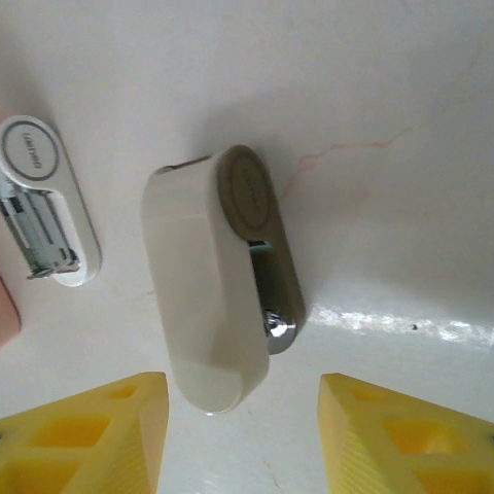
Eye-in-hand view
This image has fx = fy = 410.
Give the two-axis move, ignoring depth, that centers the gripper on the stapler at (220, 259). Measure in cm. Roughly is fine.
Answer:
1 left and 3 up
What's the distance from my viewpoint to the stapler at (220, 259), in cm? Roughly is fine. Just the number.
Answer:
9
